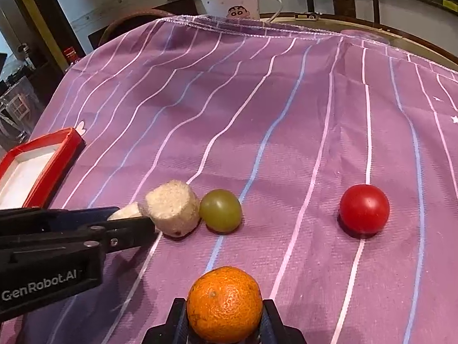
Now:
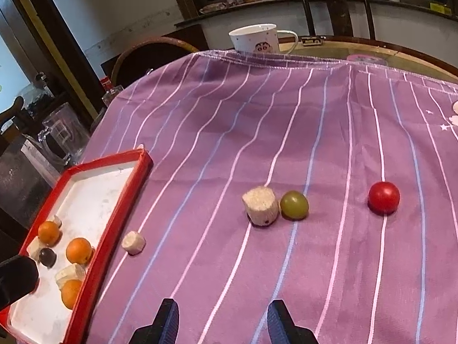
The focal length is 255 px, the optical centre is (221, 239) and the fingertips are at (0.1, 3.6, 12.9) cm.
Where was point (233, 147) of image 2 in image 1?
[168, 125]
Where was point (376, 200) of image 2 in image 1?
[351, 214]
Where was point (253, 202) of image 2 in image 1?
[158, 205]
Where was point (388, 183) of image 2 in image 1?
[373, 189]
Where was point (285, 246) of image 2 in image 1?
[198, 273]
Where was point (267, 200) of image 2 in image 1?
[177, 204]
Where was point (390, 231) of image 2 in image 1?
[367, 266]
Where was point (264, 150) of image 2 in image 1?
[205, 130]
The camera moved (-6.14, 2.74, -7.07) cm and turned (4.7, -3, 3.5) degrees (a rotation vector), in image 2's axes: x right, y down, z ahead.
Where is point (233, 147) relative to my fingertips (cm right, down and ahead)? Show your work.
Same point in image 1: (168, 125)
Lens distortion: too large to triangulate
Depth ≈ 31.6 cm
Right of the camera ≈ 1.6 cm
Down from the camera ≈ -11.9 cm
Offset = (right, down, depth) - fingertips = (1.6, -11.9, 31.6) - (0.1, 3.6, 12.9) = (1.5, -15.5, 18.7) cm
Between the fingers? no
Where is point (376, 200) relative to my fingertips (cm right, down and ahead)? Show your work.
Same point in image 1: (351, 214)
Lens distortion: too large to triangulate
Depth ≈ 19.9 cm
Right of the camera ≈ 14.1 cm
Down from the camera ≈ -3.5 cm
Offset = (right, down, depth) - fingertips = (14.1, -3.5, 19.9) - (0.1, 3.6, 12.9) = (14.0, -7.1, 7.0) cm
Between the fingers? no
